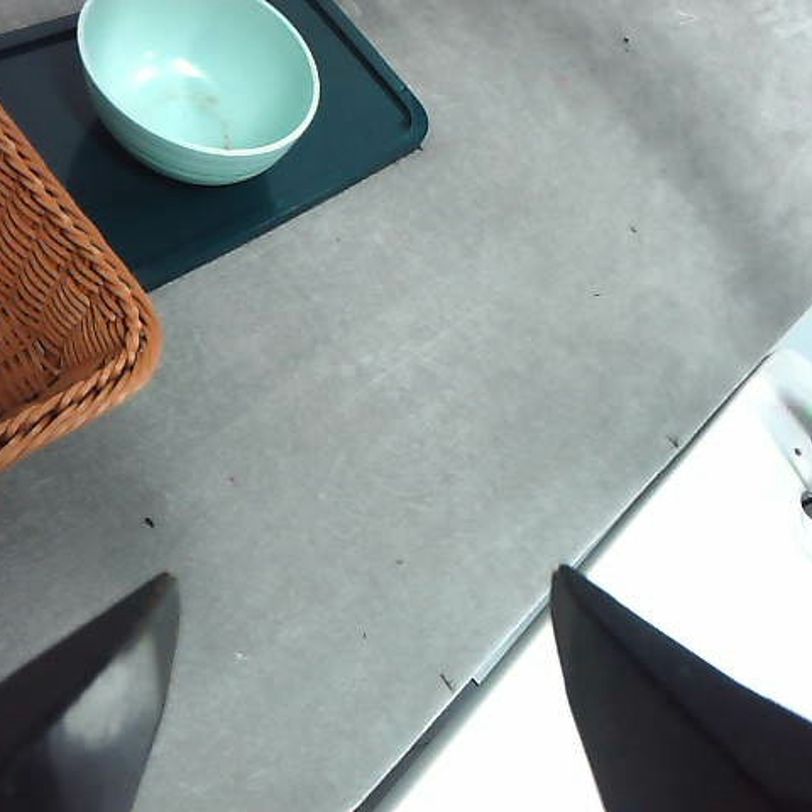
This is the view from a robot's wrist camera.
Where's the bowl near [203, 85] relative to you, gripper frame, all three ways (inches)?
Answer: left 3.8, up 3.5, forward 15.0
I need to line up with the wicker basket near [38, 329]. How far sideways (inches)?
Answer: left 5.9
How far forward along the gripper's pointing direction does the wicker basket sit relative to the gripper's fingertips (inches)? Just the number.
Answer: 9.2
